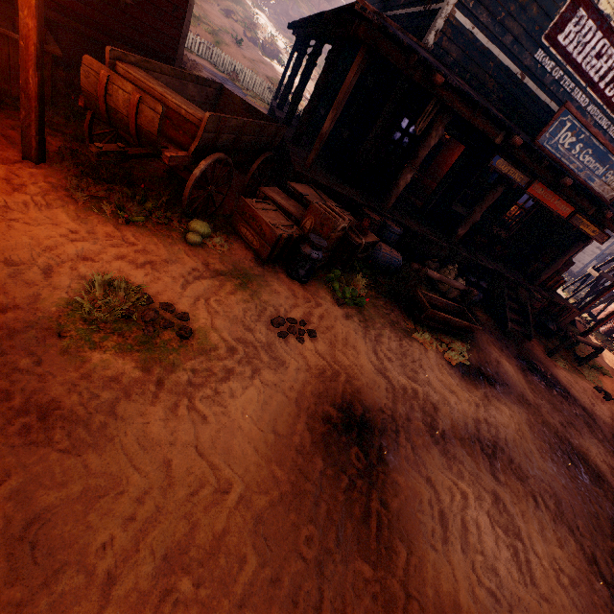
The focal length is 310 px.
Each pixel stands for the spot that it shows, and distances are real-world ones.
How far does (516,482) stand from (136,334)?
200 inches

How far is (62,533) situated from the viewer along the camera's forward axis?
182 centimetres

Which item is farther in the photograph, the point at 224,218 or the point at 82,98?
the point at 224,218

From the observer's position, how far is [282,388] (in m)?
3.41

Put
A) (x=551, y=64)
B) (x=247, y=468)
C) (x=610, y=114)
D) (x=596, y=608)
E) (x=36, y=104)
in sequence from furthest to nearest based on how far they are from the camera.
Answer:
1. (x=610, y=114)
2. (x=551, y=64)
3. (x=36, y=104)
4. (x=596, y=608)
5. (x=247, y=468)

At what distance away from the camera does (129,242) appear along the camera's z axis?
396cm

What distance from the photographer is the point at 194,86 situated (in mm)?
5598

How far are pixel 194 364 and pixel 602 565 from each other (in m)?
5.47

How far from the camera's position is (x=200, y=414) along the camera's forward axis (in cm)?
275

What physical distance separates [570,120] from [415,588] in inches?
359

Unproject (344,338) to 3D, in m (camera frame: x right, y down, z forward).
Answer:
(0.58, 0.48, 4.71)

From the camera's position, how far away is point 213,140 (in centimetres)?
439

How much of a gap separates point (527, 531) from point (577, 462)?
2.69 metres

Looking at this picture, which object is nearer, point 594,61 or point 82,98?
point 82,98

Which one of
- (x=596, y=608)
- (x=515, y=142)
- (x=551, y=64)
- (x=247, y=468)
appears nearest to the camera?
(x=247, y=468)

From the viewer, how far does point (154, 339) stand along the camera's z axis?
3.08m

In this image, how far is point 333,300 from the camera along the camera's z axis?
5.35 metres

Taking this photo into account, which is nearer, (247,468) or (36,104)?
(247,468)

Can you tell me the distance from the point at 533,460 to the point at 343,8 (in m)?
8.17

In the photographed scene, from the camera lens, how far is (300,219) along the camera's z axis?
5.56 meters

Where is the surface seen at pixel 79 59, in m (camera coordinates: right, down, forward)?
(-5.40, -5.88, 7.28)

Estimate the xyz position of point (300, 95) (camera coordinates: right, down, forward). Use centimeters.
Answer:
(-20, -679, 985)

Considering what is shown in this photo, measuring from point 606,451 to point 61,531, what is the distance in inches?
349
